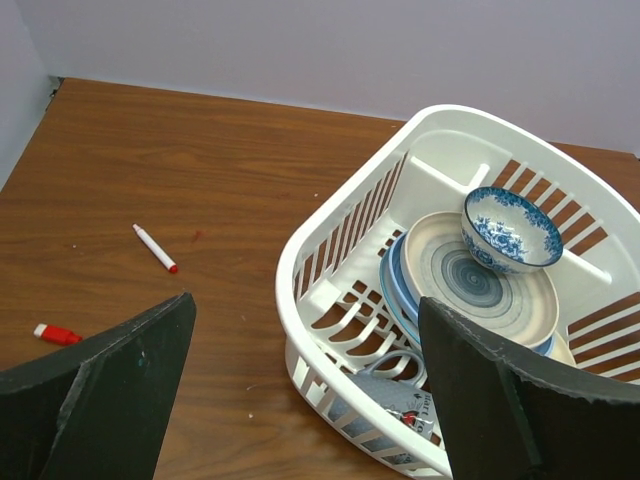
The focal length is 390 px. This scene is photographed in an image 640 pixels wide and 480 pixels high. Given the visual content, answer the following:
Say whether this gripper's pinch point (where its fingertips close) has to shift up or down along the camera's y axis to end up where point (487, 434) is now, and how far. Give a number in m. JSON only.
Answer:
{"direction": "down", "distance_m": 0.019}

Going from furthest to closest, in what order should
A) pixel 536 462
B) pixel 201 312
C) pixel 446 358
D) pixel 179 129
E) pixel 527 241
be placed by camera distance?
1. pixel 179 129
2. pixel 527 241
3. pixel 201 312
4. pixel 446 358
5. pixel 536 462

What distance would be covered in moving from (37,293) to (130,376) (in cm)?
39.5

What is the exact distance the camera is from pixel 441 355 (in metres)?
0.121

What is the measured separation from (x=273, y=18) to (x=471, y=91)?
0.363 meters

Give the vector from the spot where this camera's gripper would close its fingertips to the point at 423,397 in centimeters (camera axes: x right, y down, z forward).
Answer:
(9.5, 11.4, 20.0)

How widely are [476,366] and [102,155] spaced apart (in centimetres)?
57.5

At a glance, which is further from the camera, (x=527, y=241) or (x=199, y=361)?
(x=527, y=241)

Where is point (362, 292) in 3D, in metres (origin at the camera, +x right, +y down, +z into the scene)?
(0.044, 0.061, 0.481)

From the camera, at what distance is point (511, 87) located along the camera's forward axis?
688mm

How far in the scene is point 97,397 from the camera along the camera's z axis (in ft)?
0.278

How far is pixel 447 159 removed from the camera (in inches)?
20.10

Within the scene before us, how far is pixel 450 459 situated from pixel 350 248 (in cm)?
35.8

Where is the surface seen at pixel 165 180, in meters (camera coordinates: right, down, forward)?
(-0.218, -0.085, 0.526)

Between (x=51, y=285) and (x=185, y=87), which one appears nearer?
(x=51, y=285)

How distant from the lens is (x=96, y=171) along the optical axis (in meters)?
0.511

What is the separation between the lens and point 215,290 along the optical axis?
1.464 feet

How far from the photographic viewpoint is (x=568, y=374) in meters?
0.080

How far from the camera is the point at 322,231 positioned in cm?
33.7

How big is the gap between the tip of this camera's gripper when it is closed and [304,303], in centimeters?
25.5

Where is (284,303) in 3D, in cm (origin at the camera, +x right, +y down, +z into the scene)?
(-2.9, 4.2, 27.3)

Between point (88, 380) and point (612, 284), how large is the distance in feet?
1.685

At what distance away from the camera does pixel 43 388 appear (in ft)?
0.228

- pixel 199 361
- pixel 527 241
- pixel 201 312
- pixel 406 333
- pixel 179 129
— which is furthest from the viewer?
pixel 179 129

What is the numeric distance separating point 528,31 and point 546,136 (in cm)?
24.5

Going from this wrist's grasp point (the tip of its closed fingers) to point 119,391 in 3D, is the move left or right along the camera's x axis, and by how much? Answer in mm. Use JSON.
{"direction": "left", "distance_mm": 42}

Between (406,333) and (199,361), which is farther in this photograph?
(199,361)
